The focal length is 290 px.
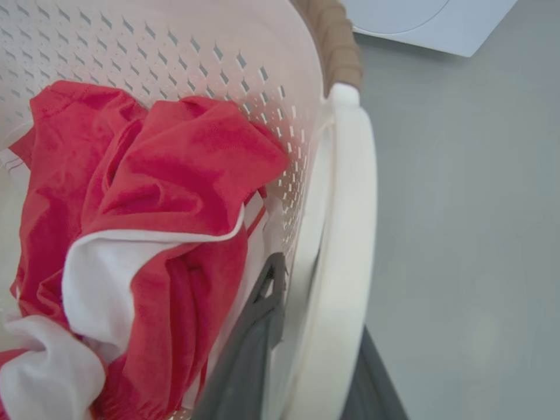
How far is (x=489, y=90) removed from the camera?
213 millimetres

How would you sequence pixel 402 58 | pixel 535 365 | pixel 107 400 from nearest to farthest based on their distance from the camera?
pixel 107 400 < pixel 535 365 < pixel 402 58

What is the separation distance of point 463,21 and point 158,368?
28.2 centimetres

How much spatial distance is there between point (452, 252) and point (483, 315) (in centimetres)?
4.5

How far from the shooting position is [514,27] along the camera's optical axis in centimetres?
22.2

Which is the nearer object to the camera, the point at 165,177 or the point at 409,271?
the point at 165,177

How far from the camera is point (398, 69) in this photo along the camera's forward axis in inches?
8.84

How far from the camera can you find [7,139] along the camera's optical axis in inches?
8.67

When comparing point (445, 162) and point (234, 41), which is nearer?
point (234, 41)

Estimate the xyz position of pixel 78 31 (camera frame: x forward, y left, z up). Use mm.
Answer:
(171, 113, 100)

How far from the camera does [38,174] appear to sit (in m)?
0.189

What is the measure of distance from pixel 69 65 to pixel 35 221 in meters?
0.100

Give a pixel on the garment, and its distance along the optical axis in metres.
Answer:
(183, 152), 0.138 metres

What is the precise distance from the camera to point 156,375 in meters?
0.118

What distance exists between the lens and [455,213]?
0.194 metres

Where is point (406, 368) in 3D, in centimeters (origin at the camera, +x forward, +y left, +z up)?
(17.6, -8.3, -10.4)

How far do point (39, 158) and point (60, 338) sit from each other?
0.130 m

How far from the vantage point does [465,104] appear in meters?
0.213

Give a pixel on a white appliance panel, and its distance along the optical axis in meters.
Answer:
(416, 18), 0.212 meters
